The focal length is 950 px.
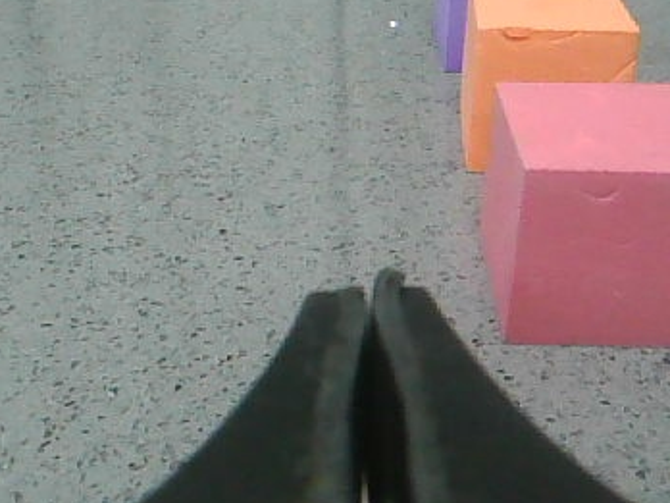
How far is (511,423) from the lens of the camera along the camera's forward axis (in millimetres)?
82

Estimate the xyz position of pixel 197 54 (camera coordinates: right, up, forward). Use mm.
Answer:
(-69, 98, 470)

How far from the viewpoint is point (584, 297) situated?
278mm

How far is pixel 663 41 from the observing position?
49.7cm

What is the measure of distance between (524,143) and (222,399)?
110 millimetres

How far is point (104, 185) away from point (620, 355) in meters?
0.196

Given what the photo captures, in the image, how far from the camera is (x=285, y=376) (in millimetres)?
92

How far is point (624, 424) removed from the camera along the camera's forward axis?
0.261 metres

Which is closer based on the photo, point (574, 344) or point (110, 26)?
point (574, 344)

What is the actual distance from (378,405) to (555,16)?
27.6 centimetres

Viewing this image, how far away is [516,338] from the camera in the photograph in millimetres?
288

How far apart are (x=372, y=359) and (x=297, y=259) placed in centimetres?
21.7

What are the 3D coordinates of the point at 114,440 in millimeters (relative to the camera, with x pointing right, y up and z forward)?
(-57, -48, 255)

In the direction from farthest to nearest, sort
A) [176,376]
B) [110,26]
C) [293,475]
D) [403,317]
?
[110,26] → [176,376] → [403,317] → [293,475]

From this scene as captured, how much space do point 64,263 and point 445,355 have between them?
0.811 feet

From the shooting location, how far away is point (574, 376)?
27.7 cm

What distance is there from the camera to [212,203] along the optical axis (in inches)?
13.87

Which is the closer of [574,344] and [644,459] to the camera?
[644,459]

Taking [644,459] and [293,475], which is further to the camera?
[644,459]

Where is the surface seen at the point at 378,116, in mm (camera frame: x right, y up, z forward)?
(19, 59, 416)

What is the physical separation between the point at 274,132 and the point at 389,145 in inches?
1.97

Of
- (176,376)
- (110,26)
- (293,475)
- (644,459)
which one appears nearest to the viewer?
(293,475)

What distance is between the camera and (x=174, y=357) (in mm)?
282
